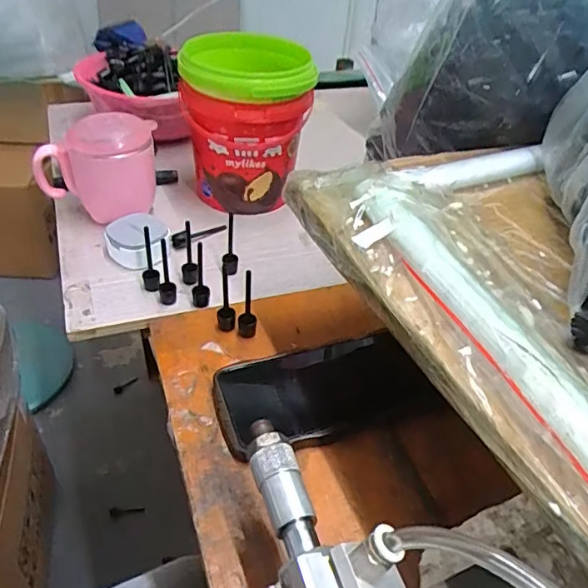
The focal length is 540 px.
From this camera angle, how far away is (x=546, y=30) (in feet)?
1.322

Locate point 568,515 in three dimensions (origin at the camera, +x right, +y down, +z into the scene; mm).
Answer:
(99, 80, 195)

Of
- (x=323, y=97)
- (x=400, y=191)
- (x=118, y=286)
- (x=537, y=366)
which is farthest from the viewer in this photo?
(x=323, y=97)

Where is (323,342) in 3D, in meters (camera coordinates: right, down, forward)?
(0.024, 0.039, 0.433)

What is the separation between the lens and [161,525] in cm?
102.9

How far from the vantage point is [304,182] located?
0.372 meters

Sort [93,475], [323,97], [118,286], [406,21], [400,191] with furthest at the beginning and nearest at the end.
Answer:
[93,475], [323,97], [406,21], [118,286], [400,191]

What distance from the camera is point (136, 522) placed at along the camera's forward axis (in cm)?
103.8

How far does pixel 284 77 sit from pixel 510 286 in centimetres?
30.7

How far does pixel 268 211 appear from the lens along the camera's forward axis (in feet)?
1.932

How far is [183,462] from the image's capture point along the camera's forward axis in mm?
350

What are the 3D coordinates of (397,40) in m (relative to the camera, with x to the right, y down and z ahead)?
(0.135, -0.330, 0.701)

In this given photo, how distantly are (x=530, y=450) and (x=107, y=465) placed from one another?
1075mm

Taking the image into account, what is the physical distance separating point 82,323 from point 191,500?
0.194m

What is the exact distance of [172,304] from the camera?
1.534 feet

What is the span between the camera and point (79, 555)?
3.349 feet

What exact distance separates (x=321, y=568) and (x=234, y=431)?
0.160 meters

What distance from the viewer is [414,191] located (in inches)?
13.55

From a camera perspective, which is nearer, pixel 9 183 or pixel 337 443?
pixel 337 443

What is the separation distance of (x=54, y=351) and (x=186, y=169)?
2.833ft

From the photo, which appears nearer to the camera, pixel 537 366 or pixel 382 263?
pixel 537 366

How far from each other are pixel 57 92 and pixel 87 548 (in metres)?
0.920

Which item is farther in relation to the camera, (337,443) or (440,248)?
(337,443)
